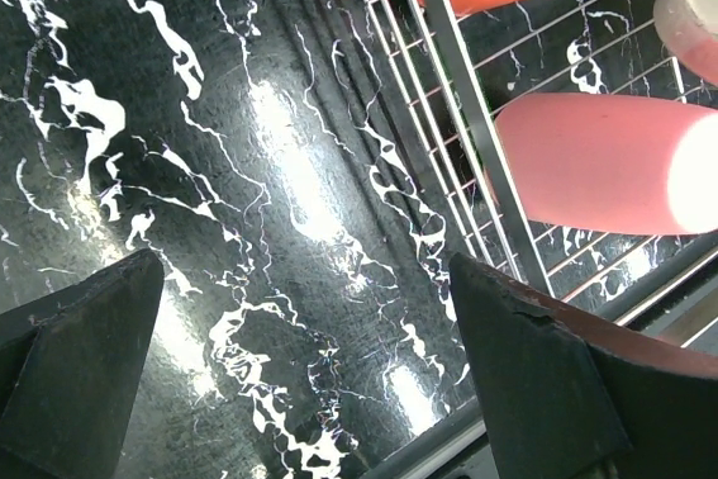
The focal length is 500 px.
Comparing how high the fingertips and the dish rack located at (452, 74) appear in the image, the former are lower.
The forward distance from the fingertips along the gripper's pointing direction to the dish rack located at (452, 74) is 7.8 cm.
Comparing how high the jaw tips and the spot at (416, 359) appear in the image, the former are higher.
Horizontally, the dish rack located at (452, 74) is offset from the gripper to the right.
